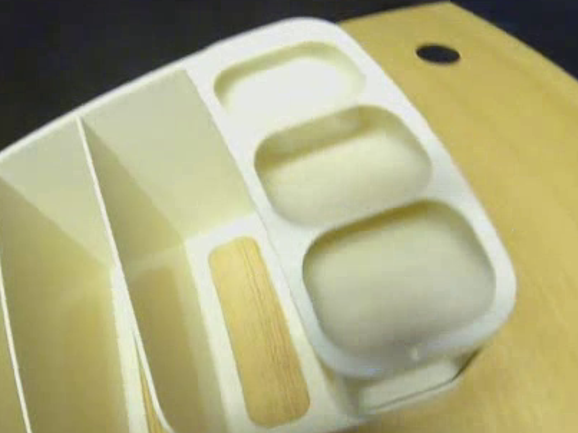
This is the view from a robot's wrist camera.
Query: What distance is there between the bookshelf @ x=187, y=254 and the spot at pixel x=370, y=187? Reply in plain English.
Result: It's about 20.8 cm.
Query: Estimate how far from the lens the spot at pixel x=72, y=349 is. Reply in plain English.
Result: 28.9 cm, roughly.
Query: How far back from the lens is the bookshelf @ x=187, y=254? Reply in plain English.
Result: Looks like 39.7 cm.
Query: Give the 3D distance separating the spot at pixel x=235, y=389 and the spot at pixel x=218, y=232. Reply in plain English.
Result: The distance is about 15.3 cm.
